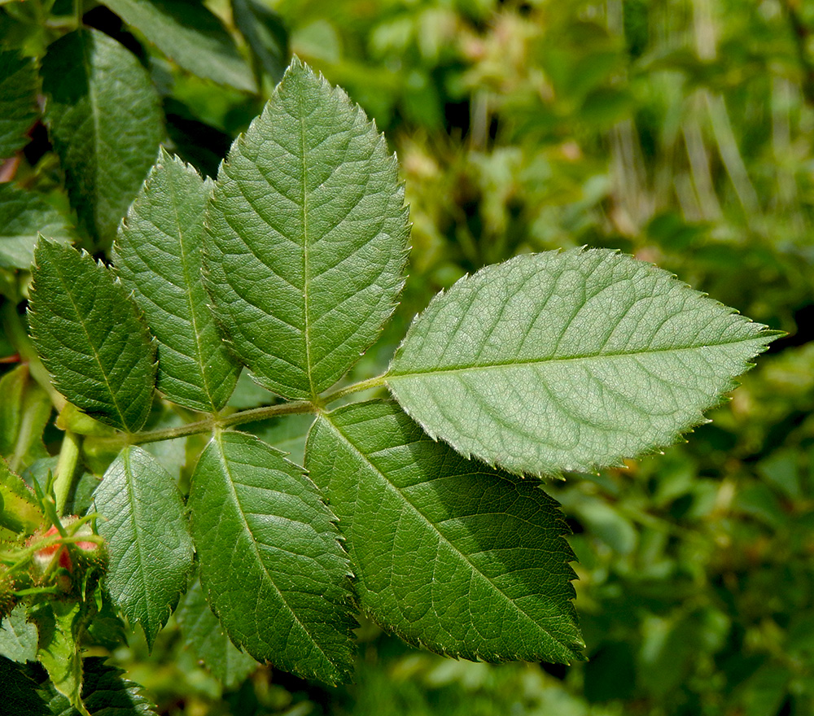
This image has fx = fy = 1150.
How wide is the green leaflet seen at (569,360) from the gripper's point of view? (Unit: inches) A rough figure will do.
1 in
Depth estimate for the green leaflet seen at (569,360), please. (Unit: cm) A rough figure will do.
12 cm
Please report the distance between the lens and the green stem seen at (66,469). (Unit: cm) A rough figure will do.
13 cm
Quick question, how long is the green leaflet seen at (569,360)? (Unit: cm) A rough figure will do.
4 cm
